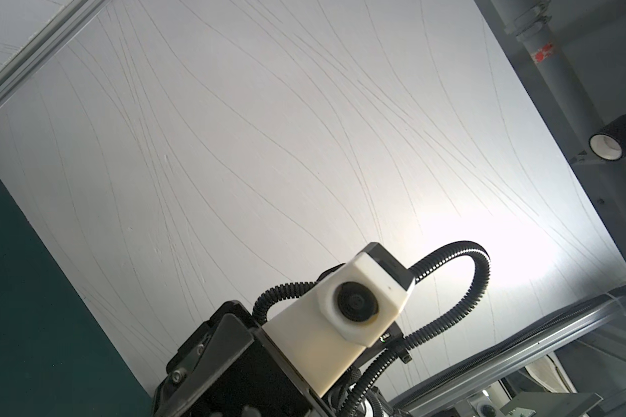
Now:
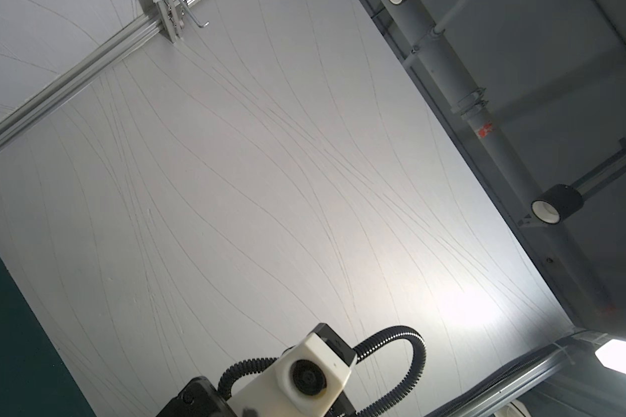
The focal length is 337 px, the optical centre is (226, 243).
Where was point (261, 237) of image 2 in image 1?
[285, 183]
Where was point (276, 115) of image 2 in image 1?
[303, 43]
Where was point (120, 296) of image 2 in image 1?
[141, 245]
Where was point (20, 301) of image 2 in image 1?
[43, 252]
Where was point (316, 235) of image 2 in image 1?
[346, 179]
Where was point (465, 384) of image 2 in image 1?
[500, 335]
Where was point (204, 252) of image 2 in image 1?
[225, 199]
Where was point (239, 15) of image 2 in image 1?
out of view
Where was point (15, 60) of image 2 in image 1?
out of view
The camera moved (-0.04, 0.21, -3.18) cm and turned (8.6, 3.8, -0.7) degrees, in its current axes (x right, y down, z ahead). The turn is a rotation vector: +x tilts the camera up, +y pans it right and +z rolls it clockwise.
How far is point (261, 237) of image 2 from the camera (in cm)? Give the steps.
Match in image 1: (285, 183)
Lens distortion: small
Corrected for the turn = (285, 183) rotated by (-8.6, -3.8, 0.7) degrees = (262, 235)
Shift in y = 235 − 237 = -2 px, too small to triangulate
Depth by eye ≈ 74.0 cm
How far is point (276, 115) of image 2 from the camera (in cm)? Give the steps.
Match in image 1: (303, 43)
Lens distortion: small, but non-square pixels can throw off triangulation
Depth by eye ≈ 74.4 cm
